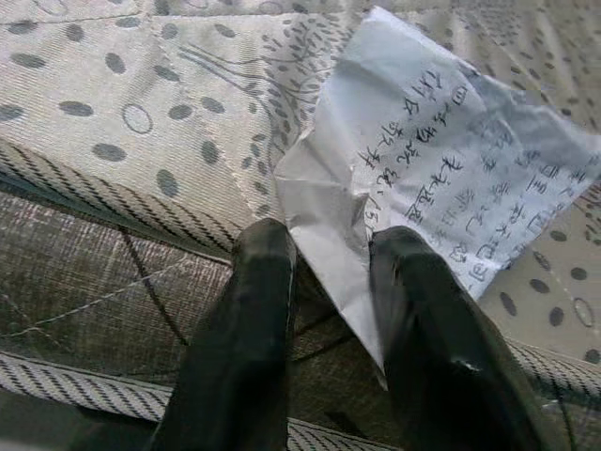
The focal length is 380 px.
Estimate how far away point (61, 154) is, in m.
0.10
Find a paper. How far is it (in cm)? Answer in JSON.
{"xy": [420, 143], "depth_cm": 11.1}
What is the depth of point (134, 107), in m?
0.12
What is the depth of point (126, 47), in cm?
12.7
